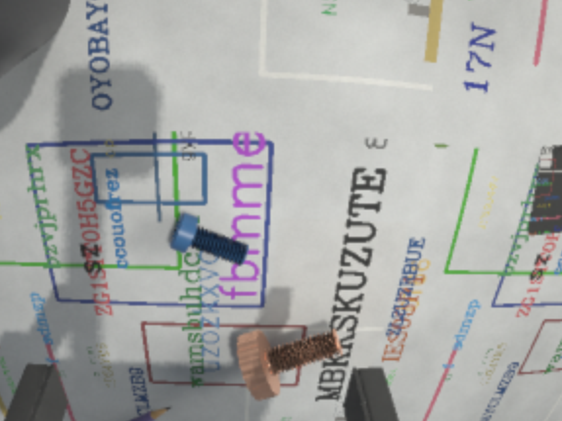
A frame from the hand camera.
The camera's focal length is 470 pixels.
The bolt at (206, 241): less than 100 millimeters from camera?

No.

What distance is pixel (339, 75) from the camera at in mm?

Depth: 199 millimeters.

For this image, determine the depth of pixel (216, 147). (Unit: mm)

210 millimeters, roughly.

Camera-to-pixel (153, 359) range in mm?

It's roughly 265 millimeters from the lens.

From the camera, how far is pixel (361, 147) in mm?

I'd say 215 millimeters.

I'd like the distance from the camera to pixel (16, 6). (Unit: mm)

About 109 millimeters.

